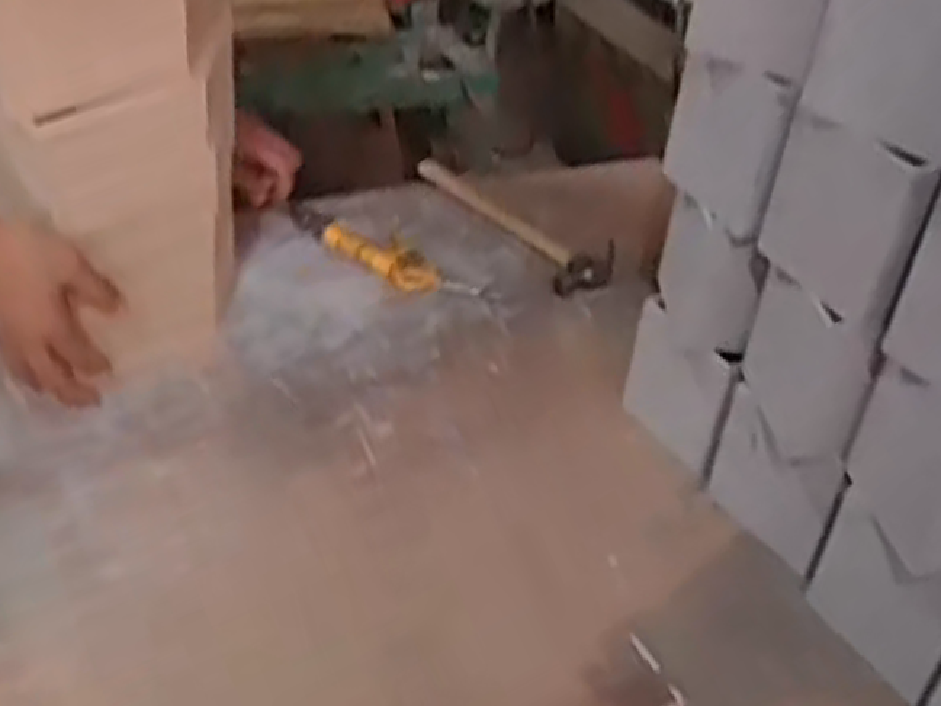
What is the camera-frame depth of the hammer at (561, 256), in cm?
125.8
